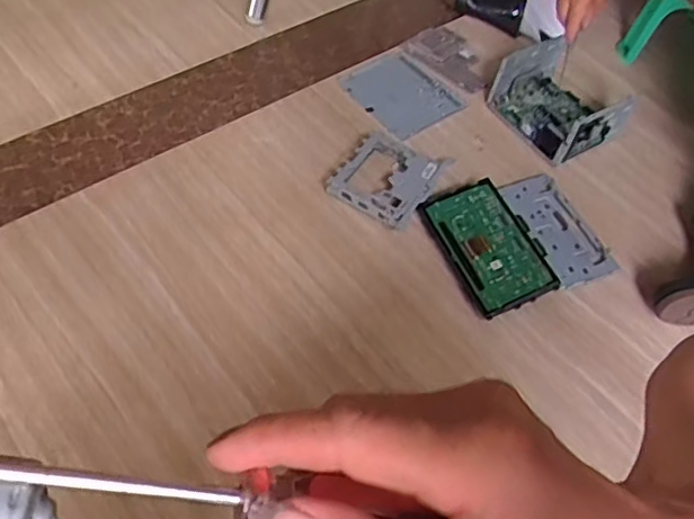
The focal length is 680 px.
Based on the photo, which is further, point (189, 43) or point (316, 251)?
point (189, 43)

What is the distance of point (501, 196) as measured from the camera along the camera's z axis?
100.4cm

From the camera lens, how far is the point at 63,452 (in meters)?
0.761

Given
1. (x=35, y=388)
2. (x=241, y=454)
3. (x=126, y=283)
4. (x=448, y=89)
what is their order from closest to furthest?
(x=241, y=454), (x=35, y=388), (x=126, y=283), (x=448, y=89)

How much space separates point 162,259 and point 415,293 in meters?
0.346

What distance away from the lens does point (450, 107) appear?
1087 millimetres

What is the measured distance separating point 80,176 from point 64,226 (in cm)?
9.6

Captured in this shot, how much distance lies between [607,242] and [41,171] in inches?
32.52

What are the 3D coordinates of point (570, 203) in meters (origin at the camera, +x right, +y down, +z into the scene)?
(0.329, -0.083, 0.999)

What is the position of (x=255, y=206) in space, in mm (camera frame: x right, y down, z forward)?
(-132, -76, 982)

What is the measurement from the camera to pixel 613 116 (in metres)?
1.005

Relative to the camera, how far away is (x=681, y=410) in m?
0.381

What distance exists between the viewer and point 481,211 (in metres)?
0.952

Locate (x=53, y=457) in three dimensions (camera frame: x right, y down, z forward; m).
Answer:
(-0.327, 0.221, 0.756)

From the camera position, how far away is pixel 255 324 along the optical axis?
2.891 feet

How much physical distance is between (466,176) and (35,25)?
2.524ft

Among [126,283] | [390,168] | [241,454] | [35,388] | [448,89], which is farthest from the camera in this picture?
[448,89]

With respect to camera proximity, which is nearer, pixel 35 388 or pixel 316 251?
pixel 35 388

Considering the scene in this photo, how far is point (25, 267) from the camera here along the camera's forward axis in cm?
89.4

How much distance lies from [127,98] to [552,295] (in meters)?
0.715

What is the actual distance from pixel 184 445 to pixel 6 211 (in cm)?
43.3

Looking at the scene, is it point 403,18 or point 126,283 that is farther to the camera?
point 403,18

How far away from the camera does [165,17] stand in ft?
3.947
